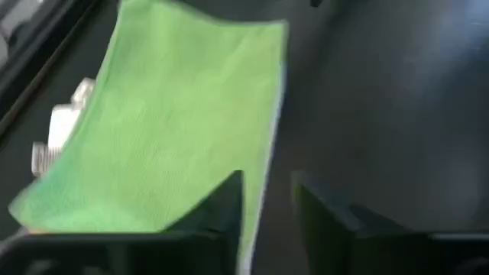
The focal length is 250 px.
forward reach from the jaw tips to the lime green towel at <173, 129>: 9 cm
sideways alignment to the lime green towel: left: 7 cm
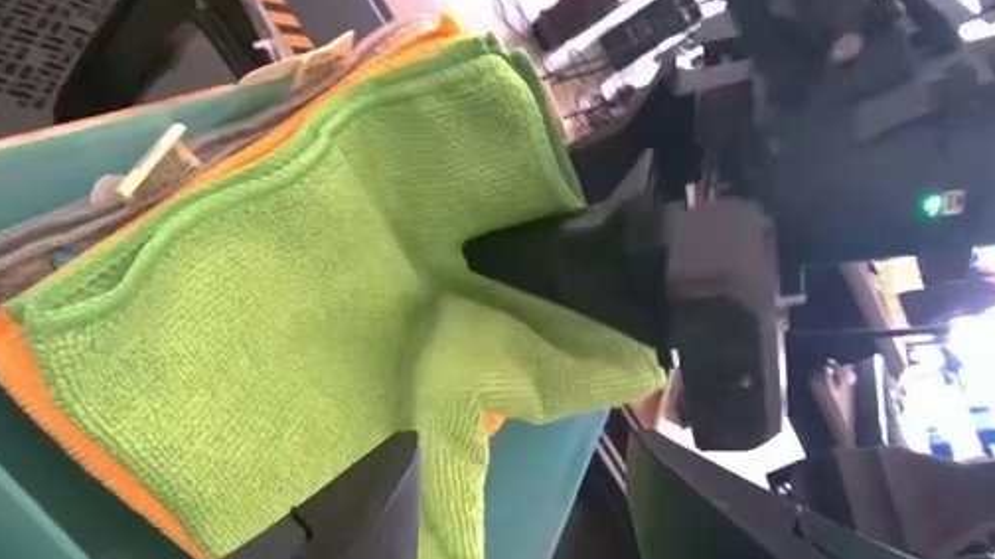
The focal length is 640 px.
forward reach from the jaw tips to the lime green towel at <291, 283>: 8 cm
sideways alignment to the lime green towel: left: 6 cm
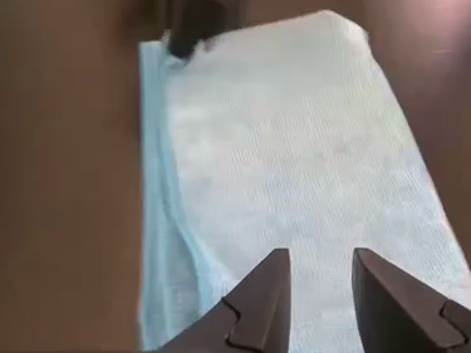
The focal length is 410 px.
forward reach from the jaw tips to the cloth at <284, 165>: 13 cm
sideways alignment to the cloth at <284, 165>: left: 1 cm
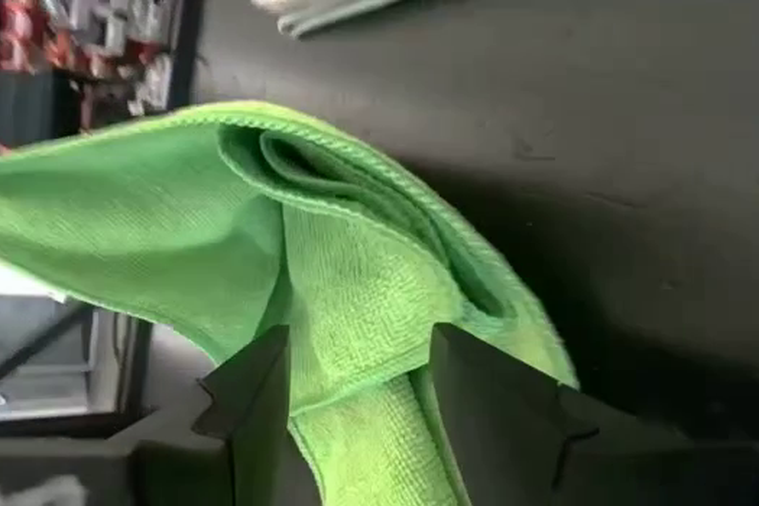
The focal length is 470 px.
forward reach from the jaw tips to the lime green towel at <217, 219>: 7 cm
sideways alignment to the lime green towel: left: 5 cm
